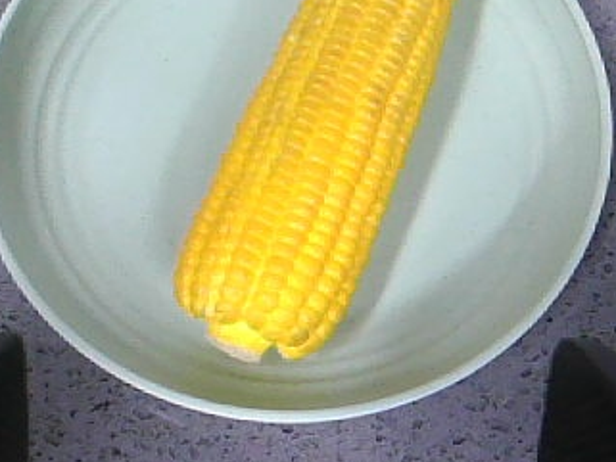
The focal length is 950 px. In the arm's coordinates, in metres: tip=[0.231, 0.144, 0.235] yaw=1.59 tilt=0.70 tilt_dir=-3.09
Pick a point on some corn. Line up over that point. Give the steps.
Corn: at (283, 232)
Going straight down, the gripper lands at: (293, 456)
Gap right in the picture ≈ -0.003 m
Gap up in the picture ≈ 0.055 m
Picture right, in the arm's axes = (cos(yaw), sin(yaw)) = (cos(1.59), sin(1.59)) = (-0.019, 1.000)
Picture up, in the arm's axes = (-sin(yaw), cos(yaw)) = (-1.000, -0.019)
Move = gap right * picture right + gap up * picture up = -0.003 * (-0.019, 1.000) + 0.055 * (-1.000, -0.019) = (-0.055, -0.004) m
New position = tip + move = (0.231, 0.144) + (-0.055, -0.004) = (0.176, 0.140) m
Length of the move = sqrt((-0.055)^2 + (-0.004)^2) = 0.055 m
Lined up before moving (within 0.02 m)? 0.055 >= 0.02, so no
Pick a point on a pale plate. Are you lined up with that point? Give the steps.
Pale plate: at (133, 45)
Going straight down, the gripper lands at: (293, 456)
Gap right in the picture ≈ -0.055 m
Gap up in the picture ≈ 0.133 m
Picture right, in the arm's axes = (cos(yaw), sin(yaw)) = (cos(1.59), sin(1.59)) = (-0.019, 1.000)
Picture up, in the arm's axes = (-sin(yaw), cos(yaw)) = (-1.000, -0.019)
Move = gap right * picture right + gap up * picture up = -0.055 * (-0.019, 1.000) + 0.133 * (-1.000, -0.019) = (-0.132, -0.058) m
New position = tip + move = (0.231, 0.144) + (-0.132, -0.058) = (0.099, 0.086) m
Length of the move = sqrt((-0.132)^2 + (-0.058)^2) = 0.144 m
Lined up (within 0.02 m)? 0.144 >= 0.02, so no
